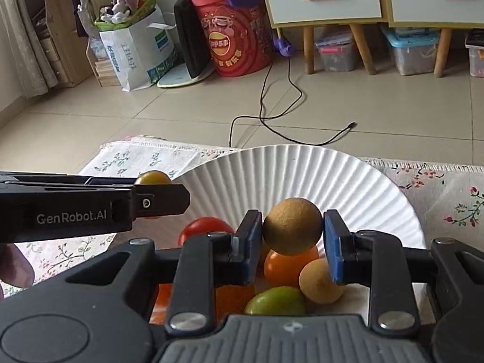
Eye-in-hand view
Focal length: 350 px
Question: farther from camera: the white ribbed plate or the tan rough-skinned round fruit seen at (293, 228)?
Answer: the white ribbed plate

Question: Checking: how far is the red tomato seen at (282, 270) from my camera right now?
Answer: 7.4 inches

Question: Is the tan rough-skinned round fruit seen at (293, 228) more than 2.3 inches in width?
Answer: no

